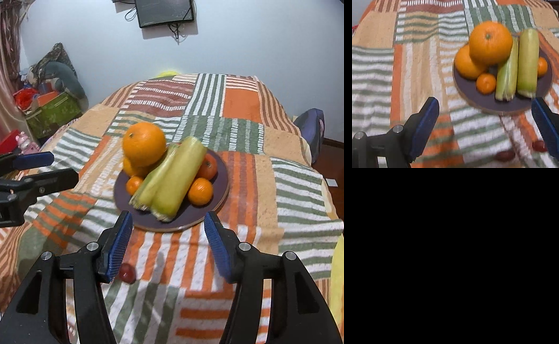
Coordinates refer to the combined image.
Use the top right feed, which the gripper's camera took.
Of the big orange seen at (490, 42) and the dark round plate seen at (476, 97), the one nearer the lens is the big orange.
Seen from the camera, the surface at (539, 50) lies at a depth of 0.268 meters.
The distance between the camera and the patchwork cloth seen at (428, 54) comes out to 0.307 meters.
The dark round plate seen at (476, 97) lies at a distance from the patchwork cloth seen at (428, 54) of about 0.141 meters.
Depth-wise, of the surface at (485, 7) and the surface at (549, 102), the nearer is the surface at (549, 102).
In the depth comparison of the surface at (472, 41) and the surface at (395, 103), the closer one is the surface at (472, 41).
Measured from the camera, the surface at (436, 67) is 0.289 meters away.
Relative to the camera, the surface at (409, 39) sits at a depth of 0.344 meters.
